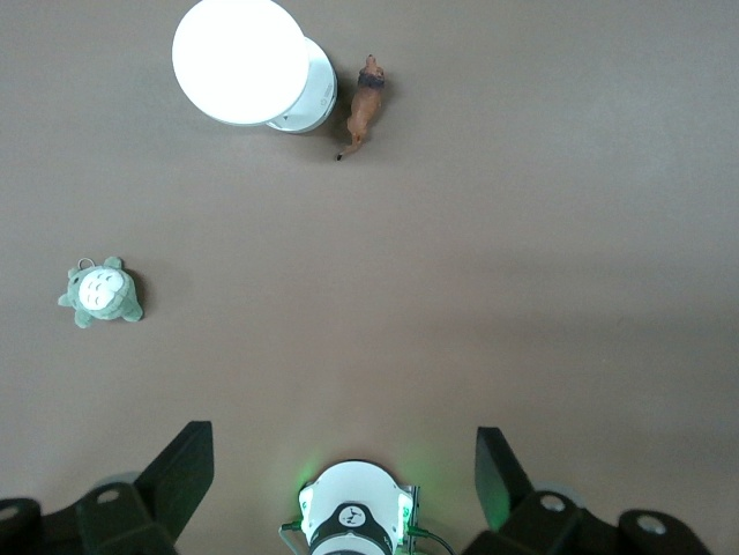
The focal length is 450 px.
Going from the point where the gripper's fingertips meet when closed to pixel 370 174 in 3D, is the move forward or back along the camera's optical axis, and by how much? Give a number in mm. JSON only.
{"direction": "forward", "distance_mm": 461}

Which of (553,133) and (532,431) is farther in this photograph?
(532,431)

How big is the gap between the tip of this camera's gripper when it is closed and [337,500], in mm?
606

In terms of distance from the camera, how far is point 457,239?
2.109 feet

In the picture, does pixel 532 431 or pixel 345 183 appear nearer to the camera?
pixel 345 183

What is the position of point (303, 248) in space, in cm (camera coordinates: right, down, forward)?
(-10.2, -5.0, 65.3)

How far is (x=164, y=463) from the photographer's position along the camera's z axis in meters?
0.12

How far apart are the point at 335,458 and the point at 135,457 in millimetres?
337

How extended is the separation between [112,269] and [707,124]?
843 millimetres

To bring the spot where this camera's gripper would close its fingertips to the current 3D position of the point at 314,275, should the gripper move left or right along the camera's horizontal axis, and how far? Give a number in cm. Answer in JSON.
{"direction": "left", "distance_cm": 7.6}

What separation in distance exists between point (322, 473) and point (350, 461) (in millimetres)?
52

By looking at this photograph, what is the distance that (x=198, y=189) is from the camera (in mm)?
637

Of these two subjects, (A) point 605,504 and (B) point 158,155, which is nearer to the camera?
(B) point 158,155

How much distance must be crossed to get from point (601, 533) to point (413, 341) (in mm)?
581

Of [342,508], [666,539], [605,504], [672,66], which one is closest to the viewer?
[666,539]

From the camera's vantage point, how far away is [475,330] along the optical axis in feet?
2.21

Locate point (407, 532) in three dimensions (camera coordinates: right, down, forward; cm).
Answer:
(5.5, 40.6, 72.3)

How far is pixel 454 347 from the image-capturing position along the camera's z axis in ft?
2.24

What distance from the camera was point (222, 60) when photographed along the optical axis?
0.38m

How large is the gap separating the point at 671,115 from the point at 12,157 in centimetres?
91.7

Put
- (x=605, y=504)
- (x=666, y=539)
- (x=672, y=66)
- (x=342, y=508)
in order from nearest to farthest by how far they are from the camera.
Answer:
1. (x=666, y=539)
2. (x=672, y=66)
3. (x=342, y=508)
4. (x=605, y=504)

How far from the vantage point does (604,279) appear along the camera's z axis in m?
0.65

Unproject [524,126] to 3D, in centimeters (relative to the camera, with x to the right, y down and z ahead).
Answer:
(20.6, -21.1, 60.4)

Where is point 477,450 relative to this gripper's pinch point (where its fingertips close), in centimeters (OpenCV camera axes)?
(4.5, -0.6, -1.5)

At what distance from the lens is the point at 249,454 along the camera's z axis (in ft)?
2.42

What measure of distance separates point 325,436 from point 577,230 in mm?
499

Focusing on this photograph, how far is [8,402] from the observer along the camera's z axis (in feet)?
2.38
